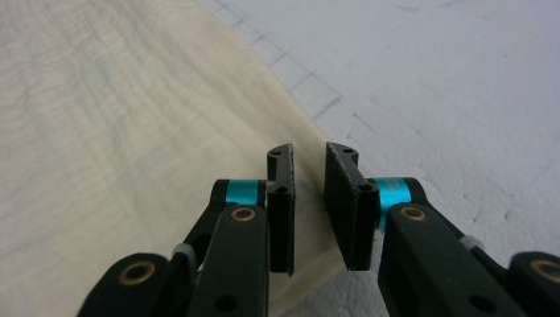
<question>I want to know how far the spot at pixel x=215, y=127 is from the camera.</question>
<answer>The depth is 13 centimetres.</answer>
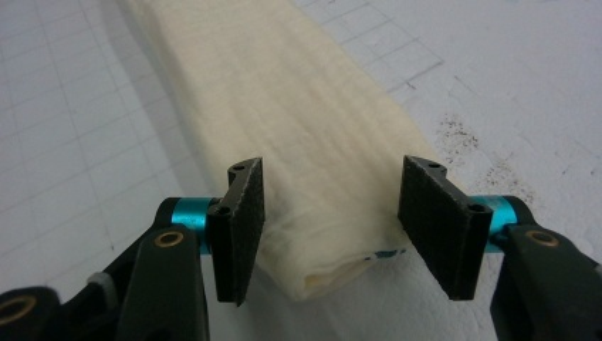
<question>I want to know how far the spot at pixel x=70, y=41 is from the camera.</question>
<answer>The depth is 17 centimetres.</answer>
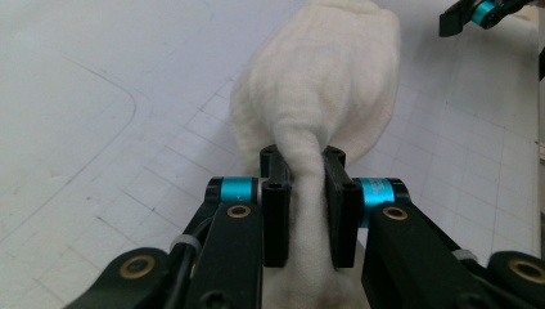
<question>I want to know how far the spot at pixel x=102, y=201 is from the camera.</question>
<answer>The depth is 17 centimetres.</answer>
